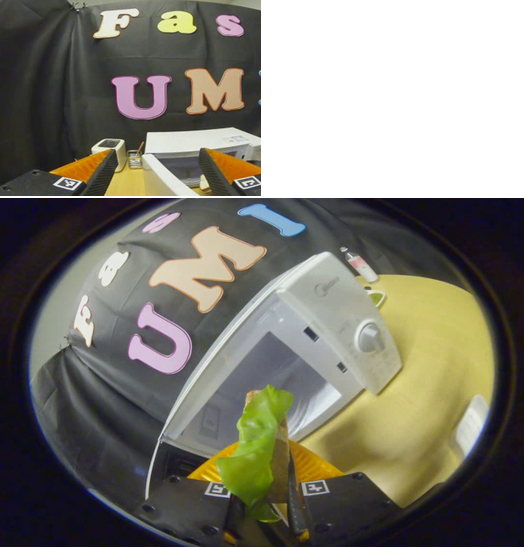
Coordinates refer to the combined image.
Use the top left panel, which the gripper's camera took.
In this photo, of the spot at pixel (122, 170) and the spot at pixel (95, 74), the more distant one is the spot at pixel (95, 74).
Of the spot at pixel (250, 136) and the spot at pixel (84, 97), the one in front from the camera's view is the spot at pixel (250, 136).
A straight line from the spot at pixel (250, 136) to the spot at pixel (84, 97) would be 85 cm long.
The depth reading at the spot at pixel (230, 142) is 42 cm.
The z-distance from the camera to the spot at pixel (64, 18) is 87 cm.
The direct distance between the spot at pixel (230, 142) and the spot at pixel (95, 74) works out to 78 cm.
